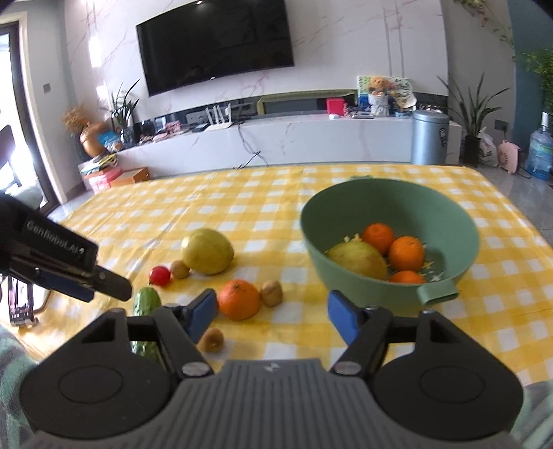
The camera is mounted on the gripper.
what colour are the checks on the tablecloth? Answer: yellow and white
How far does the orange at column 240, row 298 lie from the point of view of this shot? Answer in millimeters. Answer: 253 millimeters
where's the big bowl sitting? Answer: the big bowl is on the table with the checkered cloth.
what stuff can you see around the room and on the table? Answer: a big bowl, fruit and veg, a tv, plants, a checkered tablecloth
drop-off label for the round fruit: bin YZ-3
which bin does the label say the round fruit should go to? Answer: bin YZ-3
